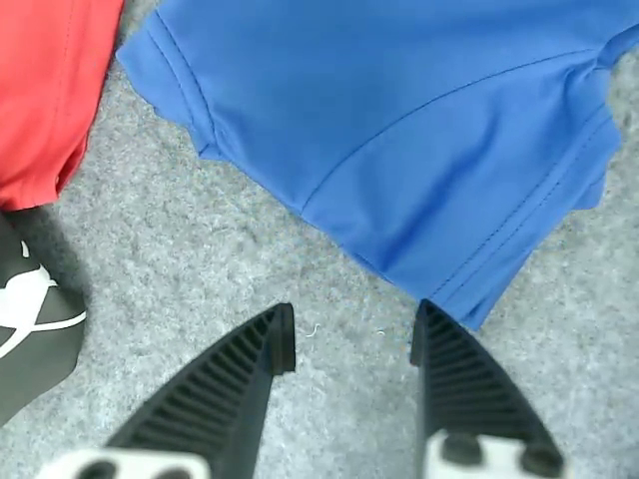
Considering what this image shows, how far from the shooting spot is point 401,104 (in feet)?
0.64

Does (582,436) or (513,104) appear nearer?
(513,104)

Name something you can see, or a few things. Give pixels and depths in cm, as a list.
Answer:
- dark shirt (30,330): 20.0 cm

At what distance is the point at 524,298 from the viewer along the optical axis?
0.22m

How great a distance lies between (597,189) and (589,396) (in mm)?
106

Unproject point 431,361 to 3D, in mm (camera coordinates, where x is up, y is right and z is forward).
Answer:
(-27, 26, 102)

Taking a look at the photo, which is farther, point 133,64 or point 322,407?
point 322,407

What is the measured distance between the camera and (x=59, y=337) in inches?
8.32

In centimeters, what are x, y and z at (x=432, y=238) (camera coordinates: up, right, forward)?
(0.1, 5.2, 20.5)

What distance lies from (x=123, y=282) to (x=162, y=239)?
0.102 feet

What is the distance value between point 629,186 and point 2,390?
30.1 centimetres

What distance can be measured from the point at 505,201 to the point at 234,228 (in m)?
0.13

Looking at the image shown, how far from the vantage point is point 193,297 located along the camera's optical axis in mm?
229

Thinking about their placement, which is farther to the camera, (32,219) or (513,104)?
(32,219)

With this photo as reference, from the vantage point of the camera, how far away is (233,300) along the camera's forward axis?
0.23m

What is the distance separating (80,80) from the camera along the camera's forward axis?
201 mm

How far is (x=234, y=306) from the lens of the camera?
229mm

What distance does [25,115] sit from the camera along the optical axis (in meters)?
0.20
